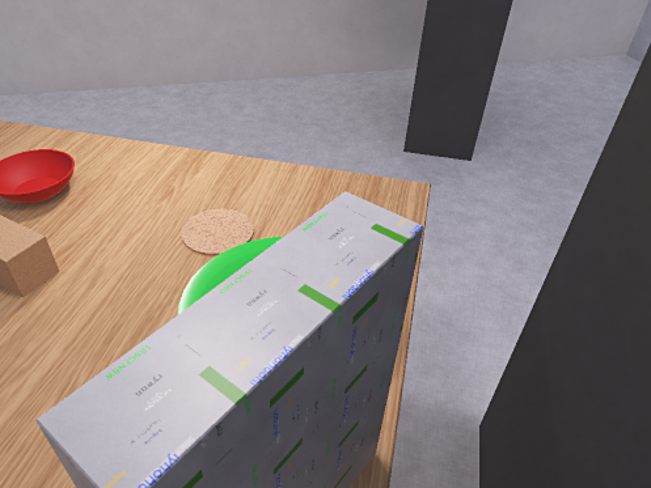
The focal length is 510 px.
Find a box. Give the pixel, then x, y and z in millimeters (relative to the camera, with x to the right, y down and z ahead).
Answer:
(248,399), at (-33, 65, 211)

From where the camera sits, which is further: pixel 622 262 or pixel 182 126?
pixel 182 126

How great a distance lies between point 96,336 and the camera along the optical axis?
560 mm

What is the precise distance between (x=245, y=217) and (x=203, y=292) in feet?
0.540

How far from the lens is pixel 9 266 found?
1.866 feet

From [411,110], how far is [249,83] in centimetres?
103.5

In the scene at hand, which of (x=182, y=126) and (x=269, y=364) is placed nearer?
(x=269, y=364)

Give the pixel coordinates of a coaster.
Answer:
(216, 230)

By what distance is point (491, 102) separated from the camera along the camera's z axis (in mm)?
2604

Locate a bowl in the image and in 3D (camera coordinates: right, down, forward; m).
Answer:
[30,175], at (-0.472, -0.109, 0.791)

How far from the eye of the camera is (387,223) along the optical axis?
0.302 meters

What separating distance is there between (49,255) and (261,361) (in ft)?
1.659

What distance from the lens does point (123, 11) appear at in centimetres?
239.5

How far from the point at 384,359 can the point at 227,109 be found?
2.288 metres

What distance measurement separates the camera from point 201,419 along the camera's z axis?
19.8cm

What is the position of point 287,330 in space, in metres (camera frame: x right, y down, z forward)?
(-0.018, 0.040, 0.236)

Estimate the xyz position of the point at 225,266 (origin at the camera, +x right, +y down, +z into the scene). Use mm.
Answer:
(-127, 29, 642)

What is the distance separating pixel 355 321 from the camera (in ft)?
0.907

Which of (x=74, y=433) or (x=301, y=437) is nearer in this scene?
(x=74, y=433)

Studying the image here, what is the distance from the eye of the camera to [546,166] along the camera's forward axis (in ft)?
7.029
